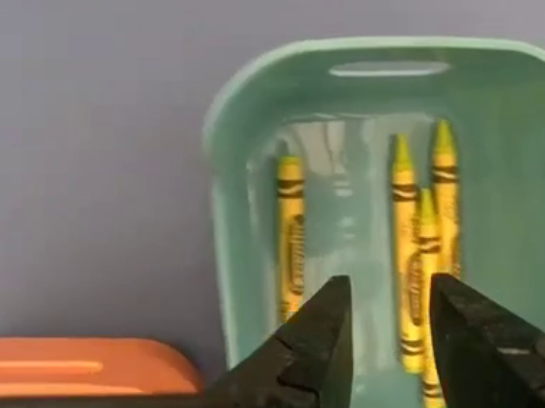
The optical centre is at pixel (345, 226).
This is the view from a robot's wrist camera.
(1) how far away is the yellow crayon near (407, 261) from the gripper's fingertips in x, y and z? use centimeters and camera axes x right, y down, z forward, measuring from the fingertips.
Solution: 1.3, -0.6, 6.5
